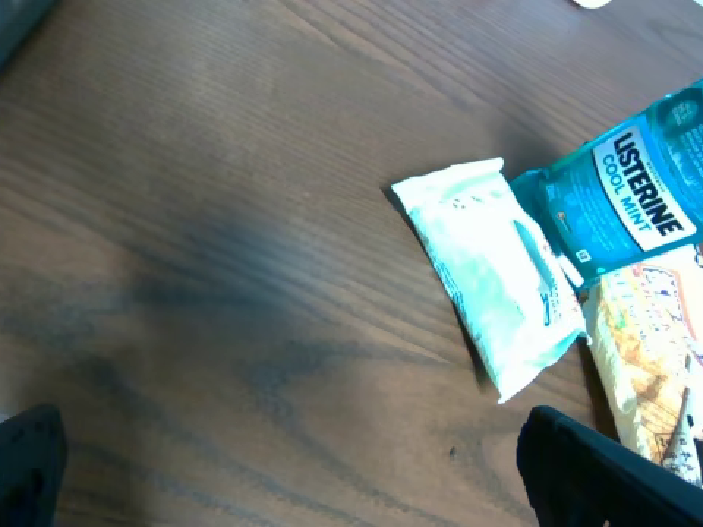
To aim the arm at the teal mouthwash bottle near (648, 191), jog it 6.7 inches to the right and 0.2 inches up.
Along the tool axis, the white wipes pack near (495, 264) sits beyond the tool tip by 5.6 inches.
The side-to-side move that centers the gripper on the white wipes pack near (495, 264) is 4.1 inches to the right.
